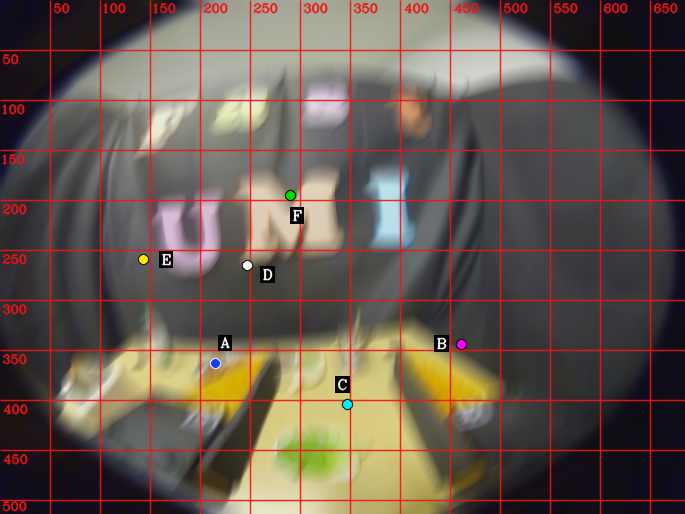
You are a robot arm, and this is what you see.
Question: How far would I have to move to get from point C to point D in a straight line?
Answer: approx. 25.8 inches

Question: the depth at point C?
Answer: approx. 17.4 inches

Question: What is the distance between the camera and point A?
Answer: approx. 22.5 inches

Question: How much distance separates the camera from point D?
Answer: approx. 33.3 inches

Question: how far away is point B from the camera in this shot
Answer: approx. 37.3 inches

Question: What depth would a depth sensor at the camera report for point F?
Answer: approx. 34.4 inches

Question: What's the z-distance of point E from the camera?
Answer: approx. 29.1 inches

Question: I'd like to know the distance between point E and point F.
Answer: approx. 28.4 inches

